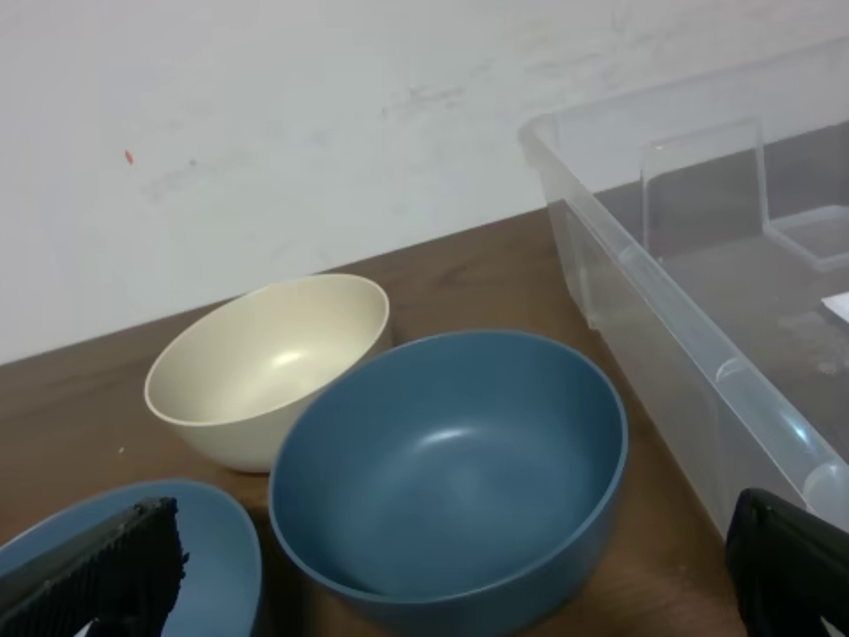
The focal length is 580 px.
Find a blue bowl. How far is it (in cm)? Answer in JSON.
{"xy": [446, 469], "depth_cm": 33.4}
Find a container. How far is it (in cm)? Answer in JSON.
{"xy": [704, 361], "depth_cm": 17.1}
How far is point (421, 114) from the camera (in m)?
0.55
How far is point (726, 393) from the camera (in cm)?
16.1
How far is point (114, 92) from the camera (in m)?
0.49
